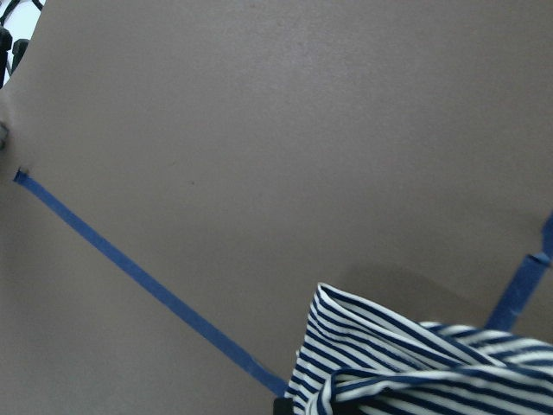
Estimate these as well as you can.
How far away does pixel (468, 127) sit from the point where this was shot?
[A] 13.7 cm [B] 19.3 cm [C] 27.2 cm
[B]

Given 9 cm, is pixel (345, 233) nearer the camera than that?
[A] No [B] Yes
[A]

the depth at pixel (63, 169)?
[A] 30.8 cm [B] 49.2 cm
[A]

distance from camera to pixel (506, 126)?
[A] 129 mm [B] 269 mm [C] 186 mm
[C]

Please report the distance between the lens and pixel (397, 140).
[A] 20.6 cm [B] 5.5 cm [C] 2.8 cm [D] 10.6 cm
[A]

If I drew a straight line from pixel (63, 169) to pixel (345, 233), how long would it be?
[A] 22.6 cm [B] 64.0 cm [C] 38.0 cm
[A]

